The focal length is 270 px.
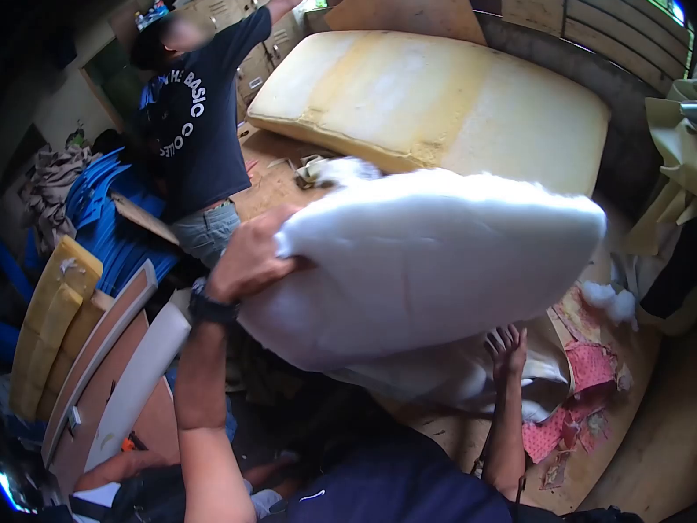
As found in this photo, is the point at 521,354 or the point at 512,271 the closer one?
the point at 512,271

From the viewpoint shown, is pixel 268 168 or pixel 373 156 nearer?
pixel 373 156

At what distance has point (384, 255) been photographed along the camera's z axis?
30.3 cm

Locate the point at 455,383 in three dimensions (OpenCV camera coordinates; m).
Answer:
(0.256, 0.290, 0.564)

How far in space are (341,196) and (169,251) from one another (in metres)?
1.881

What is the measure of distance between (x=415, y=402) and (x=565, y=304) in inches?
21.61

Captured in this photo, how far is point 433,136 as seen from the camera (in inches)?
30.66

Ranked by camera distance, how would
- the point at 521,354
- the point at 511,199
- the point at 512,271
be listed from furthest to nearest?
the point at 521,354 → the point at 512,271 → the point at 511,199

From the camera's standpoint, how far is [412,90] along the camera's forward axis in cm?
83.6

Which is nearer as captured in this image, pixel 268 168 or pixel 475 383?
pixel 475 383

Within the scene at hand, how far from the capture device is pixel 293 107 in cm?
109.5

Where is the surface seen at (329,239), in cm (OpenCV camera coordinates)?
(-2.2, -2.6, 31.1)

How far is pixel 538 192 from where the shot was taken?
252 mm

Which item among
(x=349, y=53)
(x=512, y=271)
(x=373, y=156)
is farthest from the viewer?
(x=349, y=53)

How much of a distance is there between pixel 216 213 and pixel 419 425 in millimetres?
880

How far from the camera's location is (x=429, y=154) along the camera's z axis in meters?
0.777

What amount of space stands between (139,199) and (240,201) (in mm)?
1780

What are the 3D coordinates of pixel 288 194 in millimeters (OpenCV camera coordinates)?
(-248, -274, 1068)

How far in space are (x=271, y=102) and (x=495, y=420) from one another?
1564 millimetres

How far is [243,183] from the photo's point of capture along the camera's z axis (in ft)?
3.073

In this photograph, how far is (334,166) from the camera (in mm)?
382

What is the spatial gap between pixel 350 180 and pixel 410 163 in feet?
1.750

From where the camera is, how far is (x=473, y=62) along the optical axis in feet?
2.326
